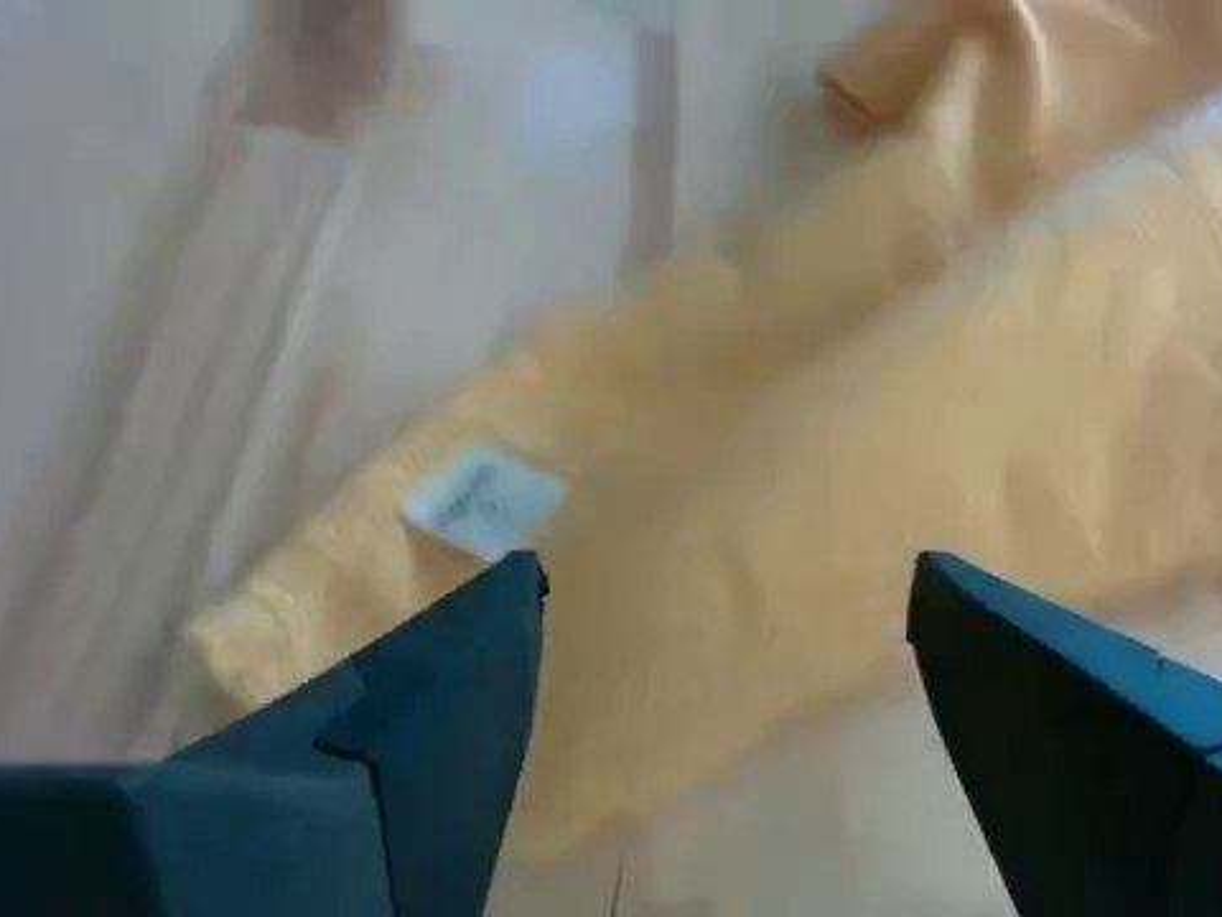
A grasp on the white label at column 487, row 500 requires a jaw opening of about 3 centimetres.
